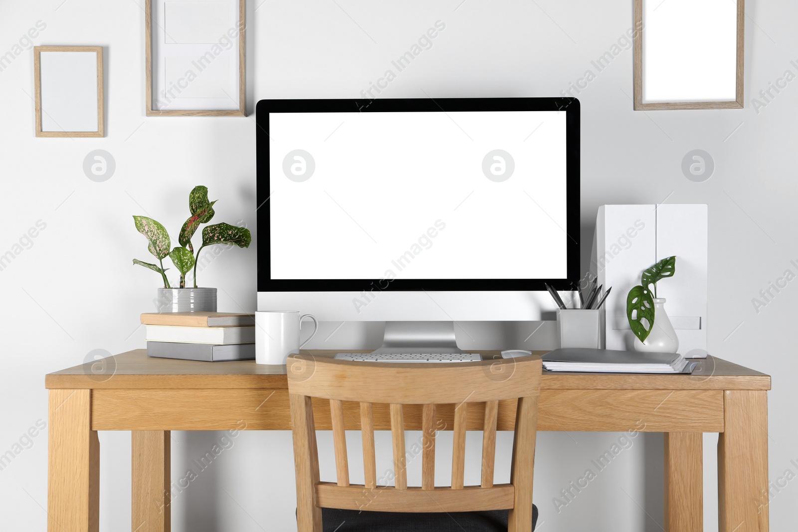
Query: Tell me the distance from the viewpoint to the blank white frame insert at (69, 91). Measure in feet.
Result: 5.7 ft
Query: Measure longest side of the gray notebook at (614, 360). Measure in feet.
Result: 0.9 ft
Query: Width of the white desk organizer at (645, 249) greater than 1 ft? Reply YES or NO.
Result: NO
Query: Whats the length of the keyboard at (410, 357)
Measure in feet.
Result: 0.9 ft
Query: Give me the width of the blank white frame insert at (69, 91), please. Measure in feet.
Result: 0.5 ft
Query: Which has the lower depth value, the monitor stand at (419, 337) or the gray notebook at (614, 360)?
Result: The gray notebook
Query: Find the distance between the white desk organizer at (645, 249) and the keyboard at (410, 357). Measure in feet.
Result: 1.7 ft
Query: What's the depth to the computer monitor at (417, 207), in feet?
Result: 4.7 ft
